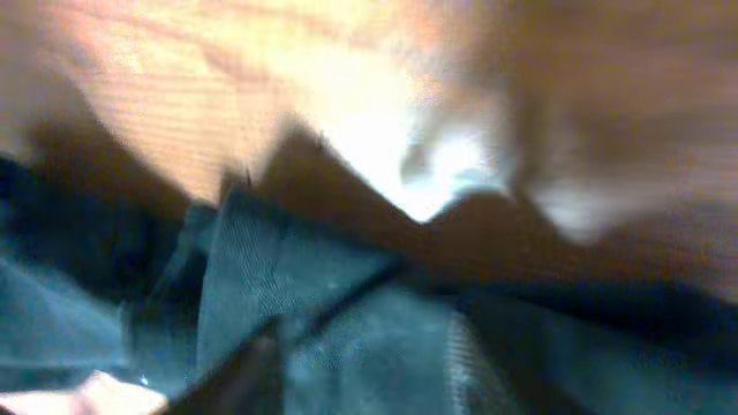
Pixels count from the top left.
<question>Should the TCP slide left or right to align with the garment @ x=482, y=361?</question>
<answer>Right.</answer>
